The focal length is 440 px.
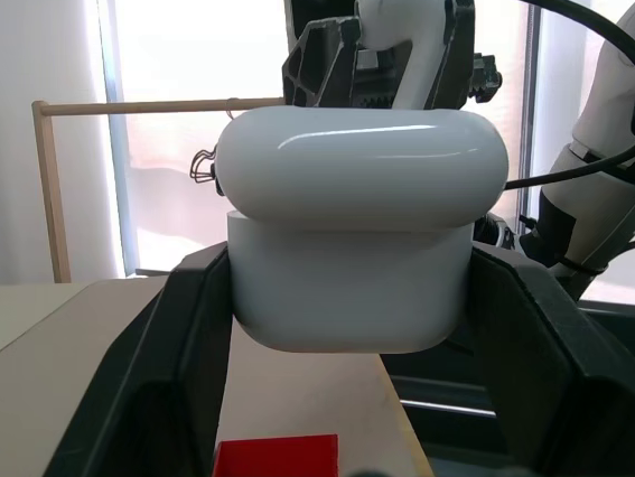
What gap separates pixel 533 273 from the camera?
0.076 m

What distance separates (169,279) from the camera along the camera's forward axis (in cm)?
7.8

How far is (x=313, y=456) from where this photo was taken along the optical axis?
0.258 m

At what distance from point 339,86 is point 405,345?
62mm

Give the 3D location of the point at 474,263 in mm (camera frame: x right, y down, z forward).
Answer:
(32, 5, 90)

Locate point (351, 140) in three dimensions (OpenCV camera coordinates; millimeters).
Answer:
(5, -16, 71)

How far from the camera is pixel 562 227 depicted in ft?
0.984

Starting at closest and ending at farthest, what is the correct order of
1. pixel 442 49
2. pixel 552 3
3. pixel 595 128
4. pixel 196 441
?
pixel 196 441
pixel 442 49
pixel 552 3
pixel 595 128

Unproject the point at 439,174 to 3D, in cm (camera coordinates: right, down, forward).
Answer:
(2.0, -1.0, 7.1)

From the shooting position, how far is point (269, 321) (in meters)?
0.089

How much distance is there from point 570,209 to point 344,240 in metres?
0.264

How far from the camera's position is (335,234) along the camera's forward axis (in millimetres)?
83

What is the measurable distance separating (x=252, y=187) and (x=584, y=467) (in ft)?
0.220

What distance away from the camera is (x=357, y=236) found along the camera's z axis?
3.26 inches

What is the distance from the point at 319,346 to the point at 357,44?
6.8 cm

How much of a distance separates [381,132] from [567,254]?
288 millimetres

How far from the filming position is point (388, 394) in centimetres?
36.0

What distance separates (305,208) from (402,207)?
0.017m

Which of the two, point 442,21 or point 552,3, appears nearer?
point 442,21

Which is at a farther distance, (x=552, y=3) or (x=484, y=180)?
(x=552, y=3)

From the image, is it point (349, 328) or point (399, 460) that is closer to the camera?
point (349, 328)

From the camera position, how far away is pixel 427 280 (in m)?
0.086

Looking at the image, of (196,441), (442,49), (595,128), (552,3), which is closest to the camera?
(196,441)
